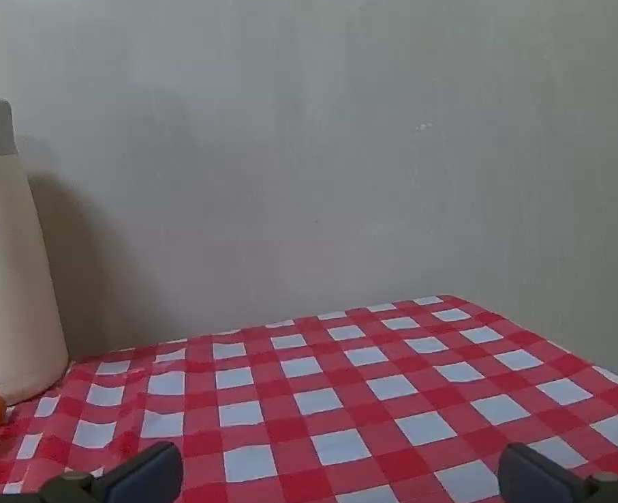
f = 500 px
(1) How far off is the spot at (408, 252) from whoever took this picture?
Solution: 23.6 inches
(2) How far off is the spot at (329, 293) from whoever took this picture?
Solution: 22.9 inches
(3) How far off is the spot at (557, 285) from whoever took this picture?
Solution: 26.3 inches
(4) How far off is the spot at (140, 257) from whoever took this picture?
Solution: 20.6 inches
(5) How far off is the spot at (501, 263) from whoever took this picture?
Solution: 25.1 inches
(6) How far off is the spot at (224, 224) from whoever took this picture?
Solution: 21.3 inches
